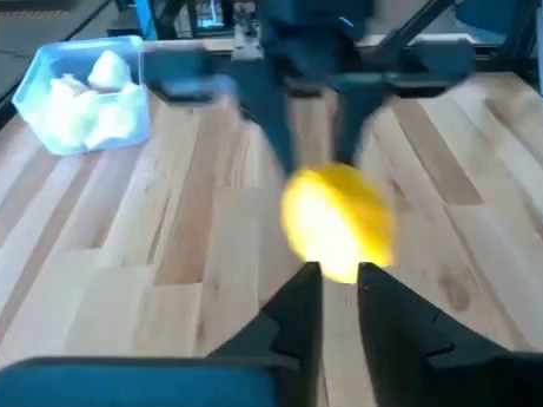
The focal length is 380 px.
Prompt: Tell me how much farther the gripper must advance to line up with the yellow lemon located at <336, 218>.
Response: Around 7.3cm forward.

